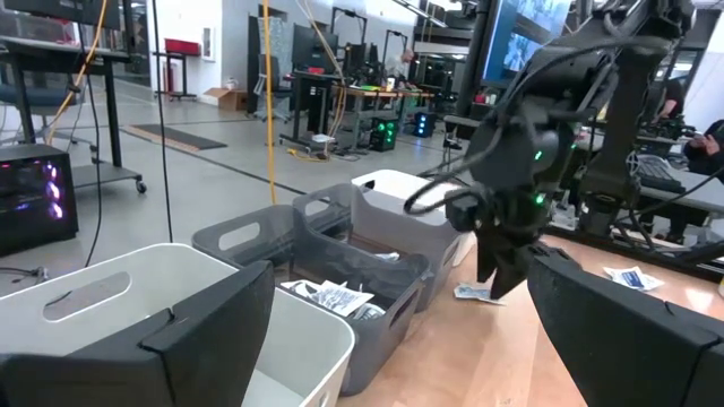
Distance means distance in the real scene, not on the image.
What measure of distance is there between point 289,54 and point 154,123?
1702 millimetres

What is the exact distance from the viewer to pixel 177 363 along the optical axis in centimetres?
6.2

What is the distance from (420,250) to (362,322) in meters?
0.269

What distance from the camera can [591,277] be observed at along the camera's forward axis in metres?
0.087

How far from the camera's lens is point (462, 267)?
0.510m

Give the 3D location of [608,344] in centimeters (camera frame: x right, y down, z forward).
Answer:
(5.1, 2.9, 7.6)

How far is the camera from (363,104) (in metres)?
4.368

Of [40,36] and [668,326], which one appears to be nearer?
[668,326]

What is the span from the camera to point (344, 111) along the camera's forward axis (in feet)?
13.951

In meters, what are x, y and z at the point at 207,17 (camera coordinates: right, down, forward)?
(-2.098, -2.534, 4.834)

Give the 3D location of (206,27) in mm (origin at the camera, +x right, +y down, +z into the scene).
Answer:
(-2134, -2422, 4884)

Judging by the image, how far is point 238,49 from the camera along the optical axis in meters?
5.047

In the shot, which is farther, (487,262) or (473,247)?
(473,247)

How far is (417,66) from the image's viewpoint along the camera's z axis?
180.73 inches

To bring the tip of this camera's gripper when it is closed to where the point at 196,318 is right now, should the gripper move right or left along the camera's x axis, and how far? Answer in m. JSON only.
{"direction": "left", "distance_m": 0.043}

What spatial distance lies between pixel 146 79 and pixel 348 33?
285.5 cm

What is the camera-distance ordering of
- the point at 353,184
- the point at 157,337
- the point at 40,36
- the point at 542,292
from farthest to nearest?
the point at 40,36 > the point at 353,184 > the point at 542,292 > the point at 157,337

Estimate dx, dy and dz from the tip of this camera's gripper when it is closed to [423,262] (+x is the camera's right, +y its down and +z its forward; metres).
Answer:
(0.045, 0.033, 0.235)

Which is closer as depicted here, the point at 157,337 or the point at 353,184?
the point at 157,337

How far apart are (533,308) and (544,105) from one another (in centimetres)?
24.4

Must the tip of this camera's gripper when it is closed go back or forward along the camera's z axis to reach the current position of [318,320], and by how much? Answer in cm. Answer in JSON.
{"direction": "forward", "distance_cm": 13.5}

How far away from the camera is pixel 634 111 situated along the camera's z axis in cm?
54.0

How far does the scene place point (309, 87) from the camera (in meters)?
4.077

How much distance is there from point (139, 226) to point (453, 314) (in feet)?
6.851

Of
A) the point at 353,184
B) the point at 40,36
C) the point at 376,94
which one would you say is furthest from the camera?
the point at 376,94

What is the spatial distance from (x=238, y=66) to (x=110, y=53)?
124.30 inches

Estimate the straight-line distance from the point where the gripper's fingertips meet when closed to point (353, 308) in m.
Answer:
0.226
